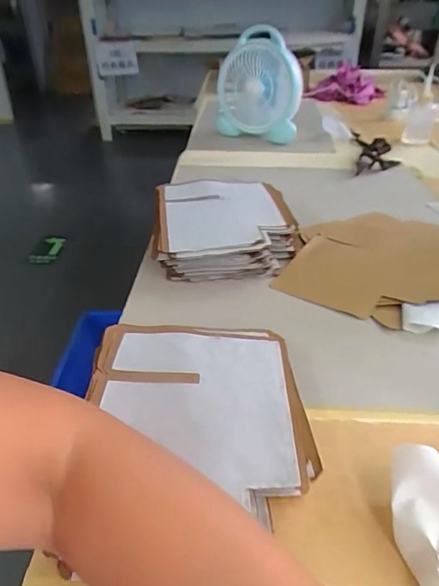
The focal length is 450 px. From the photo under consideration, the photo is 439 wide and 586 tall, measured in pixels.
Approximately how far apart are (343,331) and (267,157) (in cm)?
60.3

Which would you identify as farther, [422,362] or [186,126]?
[186,126]

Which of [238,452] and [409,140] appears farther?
[409,140]

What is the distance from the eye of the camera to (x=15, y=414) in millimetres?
215

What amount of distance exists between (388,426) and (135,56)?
2518mm

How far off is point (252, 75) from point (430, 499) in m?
0.96

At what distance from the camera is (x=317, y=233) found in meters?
0.74

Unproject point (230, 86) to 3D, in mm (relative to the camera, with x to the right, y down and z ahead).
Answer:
(28, -514, 1133)

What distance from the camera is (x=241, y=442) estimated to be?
39.8cm

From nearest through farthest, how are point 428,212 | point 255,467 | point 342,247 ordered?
1. point 255,467
2. point 342,247
3. point 428,212

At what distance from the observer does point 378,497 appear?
376mm

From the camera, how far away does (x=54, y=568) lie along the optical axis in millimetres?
322

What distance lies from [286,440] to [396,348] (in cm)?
21.6

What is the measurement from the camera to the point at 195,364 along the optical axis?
470 millimetres

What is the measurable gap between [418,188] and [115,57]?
6.671 ft

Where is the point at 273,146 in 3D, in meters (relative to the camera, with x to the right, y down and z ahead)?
(0.126, -0.345, 1.067)

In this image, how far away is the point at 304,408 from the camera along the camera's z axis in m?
0.46

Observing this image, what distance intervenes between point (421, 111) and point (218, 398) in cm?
93.4

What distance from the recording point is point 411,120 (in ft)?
3.53

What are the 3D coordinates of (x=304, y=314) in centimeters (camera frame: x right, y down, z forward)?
(11.0, 2.7, 58.4)

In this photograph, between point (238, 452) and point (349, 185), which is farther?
point (349, 185)

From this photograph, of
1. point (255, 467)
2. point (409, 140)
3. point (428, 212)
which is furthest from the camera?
point (409, 140)

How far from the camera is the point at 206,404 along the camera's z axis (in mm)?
434
